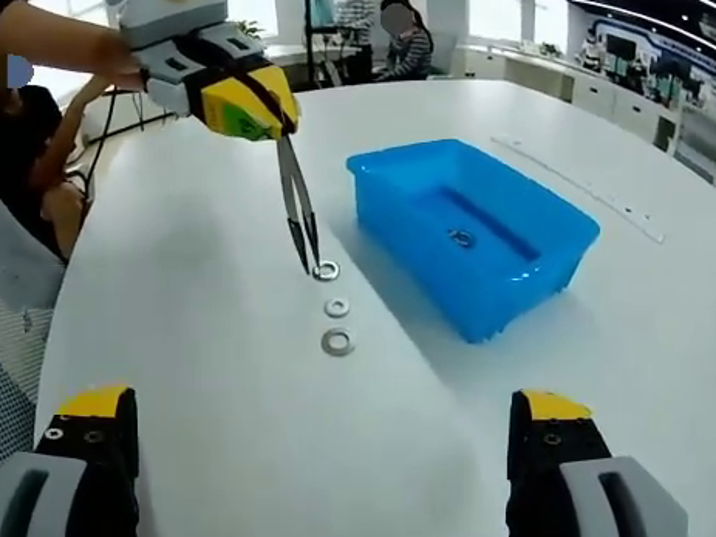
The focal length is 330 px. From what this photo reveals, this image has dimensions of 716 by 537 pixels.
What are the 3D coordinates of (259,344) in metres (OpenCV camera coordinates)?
(-0.056, 0.045, 0.180)

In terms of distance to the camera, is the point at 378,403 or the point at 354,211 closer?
the point at 378,403

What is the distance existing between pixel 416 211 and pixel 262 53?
138mm

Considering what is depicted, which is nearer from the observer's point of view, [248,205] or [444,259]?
[444,259]

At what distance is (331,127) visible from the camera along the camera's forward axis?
0.465 metres

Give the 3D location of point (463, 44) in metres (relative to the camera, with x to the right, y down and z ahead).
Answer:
(1.505, -2.963, 3.481)

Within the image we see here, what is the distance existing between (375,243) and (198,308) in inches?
5.42

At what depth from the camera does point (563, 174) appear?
0.356 meters

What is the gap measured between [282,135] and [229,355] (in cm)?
12.4

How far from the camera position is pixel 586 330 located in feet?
0.589

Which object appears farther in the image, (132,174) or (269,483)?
(132,174)

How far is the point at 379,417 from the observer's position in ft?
0.487

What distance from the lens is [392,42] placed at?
1877mm

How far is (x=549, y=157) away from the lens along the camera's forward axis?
39.8 cm

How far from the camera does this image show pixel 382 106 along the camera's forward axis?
22.31 inches

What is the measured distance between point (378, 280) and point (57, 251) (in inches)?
34.44

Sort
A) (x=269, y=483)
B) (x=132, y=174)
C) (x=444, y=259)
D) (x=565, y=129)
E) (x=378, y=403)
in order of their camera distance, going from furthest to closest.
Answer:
(x=565, y=129) → (x=132, y=174) → (x=444, y=259) → (x=378, y=403) → (x=269, y=483)

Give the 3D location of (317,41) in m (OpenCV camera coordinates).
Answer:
(-0.239, -1.536, 1.814)

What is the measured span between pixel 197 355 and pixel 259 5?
14.702ft

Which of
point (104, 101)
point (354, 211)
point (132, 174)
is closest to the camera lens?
point (354, 211)

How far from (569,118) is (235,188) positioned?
75.9 centimetres

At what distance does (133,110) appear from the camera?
120.03 inches

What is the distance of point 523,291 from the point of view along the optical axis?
0.520 feet
